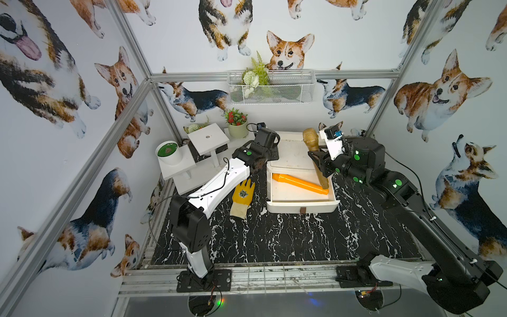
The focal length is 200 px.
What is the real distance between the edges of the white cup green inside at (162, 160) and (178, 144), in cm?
9.7
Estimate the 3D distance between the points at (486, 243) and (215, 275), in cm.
90.8
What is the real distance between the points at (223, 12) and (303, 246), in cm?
100.0
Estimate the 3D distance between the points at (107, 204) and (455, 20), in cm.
138.7
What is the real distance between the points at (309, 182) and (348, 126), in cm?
59.5
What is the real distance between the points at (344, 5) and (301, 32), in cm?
18.0
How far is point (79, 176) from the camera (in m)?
0.56
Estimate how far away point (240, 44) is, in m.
0.85
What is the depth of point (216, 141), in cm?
91.9
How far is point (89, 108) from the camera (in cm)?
62.2
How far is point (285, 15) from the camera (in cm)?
77.7
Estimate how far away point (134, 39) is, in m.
0.81
